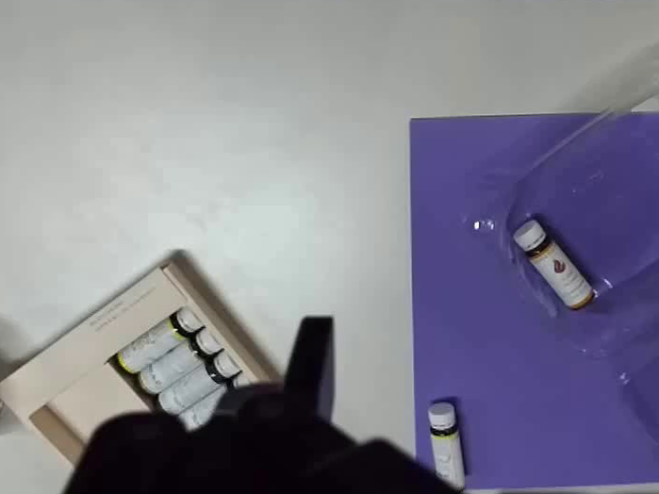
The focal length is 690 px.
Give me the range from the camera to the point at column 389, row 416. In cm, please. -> Roughly 59.3 centimetres from the viewpoint.
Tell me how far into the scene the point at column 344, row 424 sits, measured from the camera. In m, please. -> It's 0.598 metres away.
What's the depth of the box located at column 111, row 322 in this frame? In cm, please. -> About 55.7 centimetres from the camera.
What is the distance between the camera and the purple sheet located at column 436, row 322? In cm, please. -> 56.4 centimetres.
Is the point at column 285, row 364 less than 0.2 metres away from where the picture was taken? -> No.
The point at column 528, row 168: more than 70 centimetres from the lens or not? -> No.
